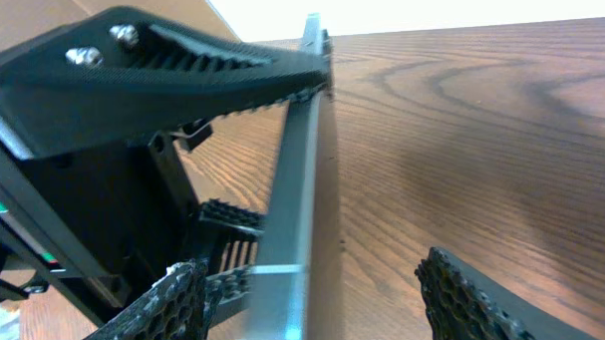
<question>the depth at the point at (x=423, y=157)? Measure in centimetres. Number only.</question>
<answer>34</answer>
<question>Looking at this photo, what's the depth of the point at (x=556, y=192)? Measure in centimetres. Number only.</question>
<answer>26</answer>
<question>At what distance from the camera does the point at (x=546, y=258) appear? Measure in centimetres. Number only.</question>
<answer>24</answer>
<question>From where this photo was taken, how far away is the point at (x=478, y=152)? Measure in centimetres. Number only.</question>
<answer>31</answer>
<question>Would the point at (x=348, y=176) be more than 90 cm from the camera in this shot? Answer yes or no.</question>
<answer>No</answer>
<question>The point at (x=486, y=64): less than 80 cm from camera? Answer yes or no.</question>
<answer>Yes</answer>
